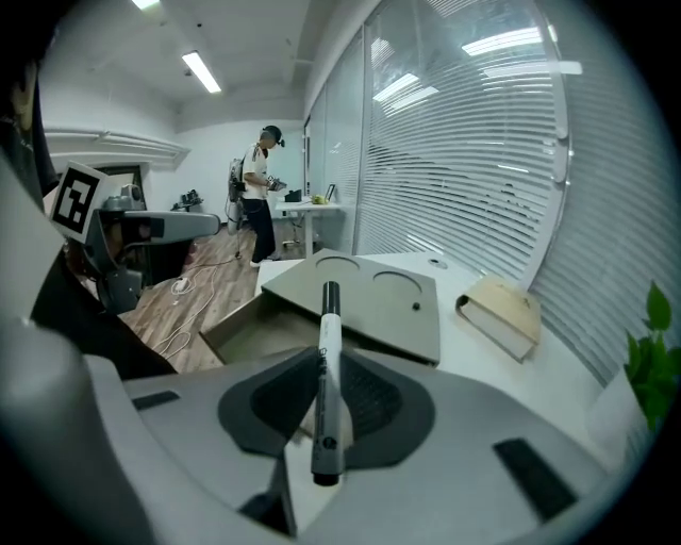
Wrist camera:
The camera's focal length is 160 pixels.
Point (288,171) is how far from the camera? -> About 350.4 centimetres
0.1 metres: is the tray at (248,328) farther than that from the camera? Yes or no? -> Yes
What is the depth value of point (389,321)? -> About 17.7 centimetres
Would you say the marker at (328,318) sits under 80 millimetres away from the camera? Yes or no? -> No
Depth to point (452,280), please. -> About 36.9 centimetres
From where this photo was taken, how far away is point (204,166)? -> About 266.2 centimetres
